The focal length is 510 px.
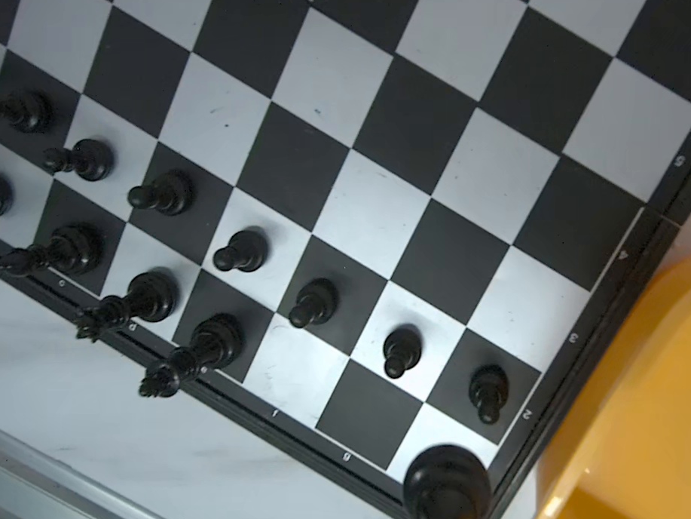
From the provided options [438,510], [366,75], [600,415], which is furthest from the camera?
[366,75]

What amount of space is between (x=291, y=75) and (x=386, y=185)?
0.053 meters

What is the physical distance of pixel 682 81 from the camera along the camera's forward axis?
0.526 ft

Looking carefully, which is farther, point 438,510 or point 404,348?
point 404,348

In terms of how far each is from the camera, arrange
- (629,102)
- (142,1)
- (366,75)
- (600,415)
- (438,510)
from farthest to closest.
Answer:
1. (142,1)
2. (366,75)
3. (629,102)
4. (600,415)
5. (438,510)

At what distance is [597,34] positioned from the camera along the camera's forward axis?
167mm

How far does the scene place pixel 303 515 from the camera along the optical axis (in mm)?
256

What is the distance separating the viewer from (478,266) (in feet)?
0.629

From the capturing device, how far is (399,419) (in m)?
0.212

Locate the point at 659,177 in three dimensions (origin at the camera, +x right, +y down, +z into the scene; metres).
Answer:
(0.115, -0.028, 0.167)

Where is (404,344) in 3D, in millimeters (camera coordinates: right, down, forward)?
(25, 31, 200)

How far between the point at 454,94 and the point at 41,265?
0.171 metres

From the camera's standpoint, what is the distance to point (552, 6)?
170 mm

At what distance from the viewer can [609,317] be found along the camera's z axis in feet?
0.587

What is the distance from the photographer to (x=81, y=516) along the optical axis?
0.295 meters

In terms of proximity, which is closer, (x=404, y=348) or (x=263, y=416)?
(x=404, y=348)

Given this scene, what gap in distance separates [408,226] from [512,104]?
0.191ft

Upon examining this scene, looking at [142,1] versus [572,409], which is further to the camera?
[142,1]

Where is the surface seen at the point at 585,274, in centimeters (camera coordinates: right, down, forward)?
(9.2, 0.5, 18.0)

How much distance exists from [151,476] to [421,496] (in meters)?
0.213

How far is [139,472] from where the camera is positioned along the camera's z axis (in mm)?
279

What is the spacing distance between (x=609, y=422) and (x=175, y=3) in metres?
0.211

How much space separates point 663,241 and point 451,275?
0.264 ft
